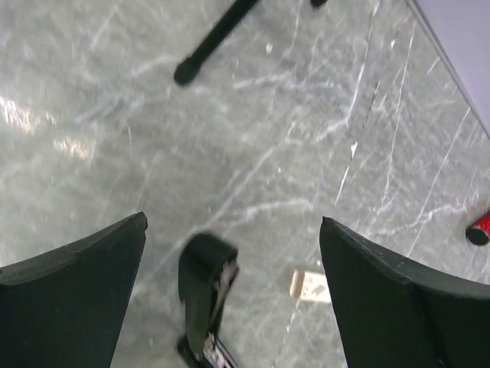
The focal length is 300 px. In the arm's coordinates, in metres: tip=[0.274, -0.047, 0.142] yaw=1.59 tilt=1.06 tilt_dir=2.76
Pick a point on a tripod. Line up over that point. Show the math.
Tripod: at (187, 69)
Where the gripper would land: (150, 212)
Gap right in the image ~ 0.020 m
Gap up in the image ~ 0.124 m
Image right, in the arm's axes = (cos(yaw), sin(yaw)) = (cos(1.59), sin(1.59)) = (-0.019, 1.000)
Image up, in the arm's axes = (-sin(yaw), cos(yaw)) = (-1.000, -0.019)
Move = gap right * image right + gap up * image up = 0.020 * (-0.019, 1.000) + 0.124 * (-1.000, -0.019) = (-0.124, 0.018) m
Target = tip + move = (0.274, -0.047) + (-0.124, 0.018) = (0.150, -0.029) m
Length of the move = sqrt((-0.124)**2 + 0.018**2) = 0.125 m
Lined up before the move (within 0.02 m)? 0.125 >= 0.02, so no
